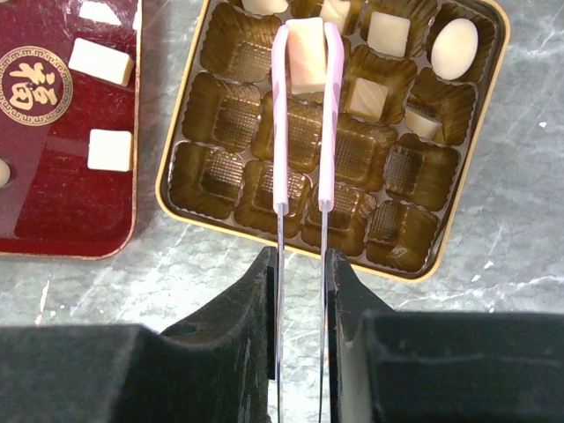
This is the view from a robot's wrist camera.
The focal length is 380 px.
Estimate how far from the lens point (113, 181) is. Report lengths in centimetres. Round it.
29 cm
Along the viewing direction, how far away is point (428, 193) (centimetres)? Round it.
24 cm
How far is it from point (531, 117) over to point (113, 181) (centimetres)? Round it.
32 cm
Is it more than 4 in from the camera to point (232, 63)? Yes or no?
Yes
